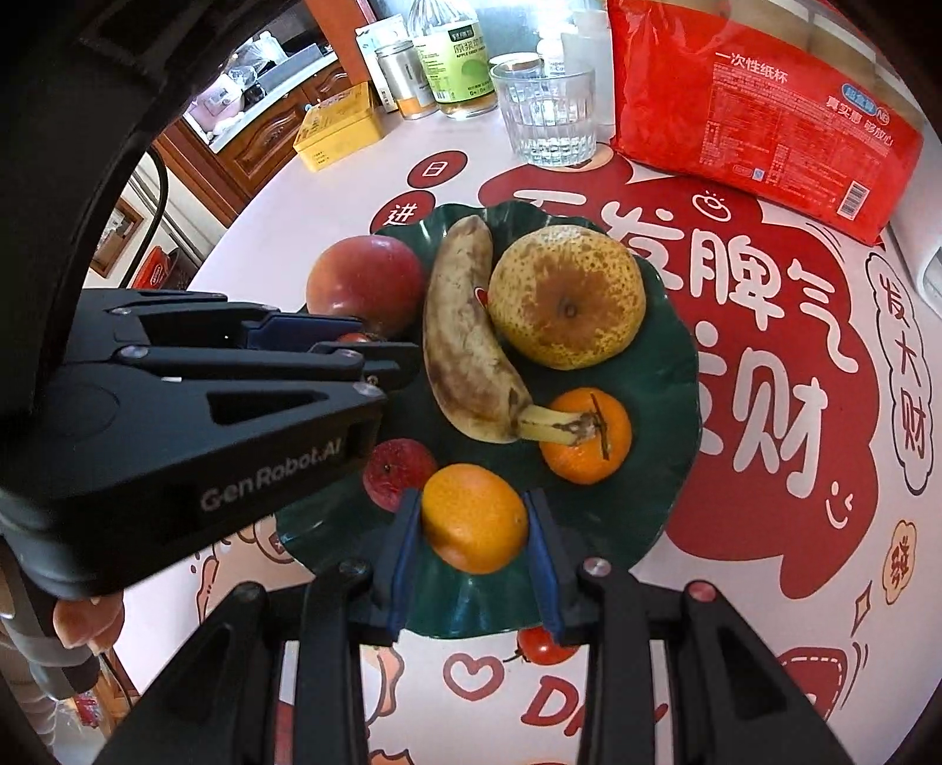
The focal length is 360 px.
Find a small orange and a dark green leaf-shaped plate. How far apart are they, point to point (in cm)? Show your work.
Small orange: at (476, 521), depth ≈ 9.7 cm
Dark green leaf-shaped plate: at (619, 514), depth ≈ 13.7 cm
Difference across the image ≈ 6.2 cm
Depth difference = 13.7 − 9.7 = 4.0 cm
Total distance = √(difference across the image² + depth difference²) = √(6.2² + 4.0²) = 7.4 cm
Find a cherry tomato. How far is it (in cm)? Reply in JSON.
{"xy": [537, 647], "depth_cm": 12.2}
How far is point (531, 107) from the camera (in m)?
0.200
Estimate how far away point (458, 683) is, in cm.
14.0
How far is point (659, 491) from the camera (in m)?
0.131
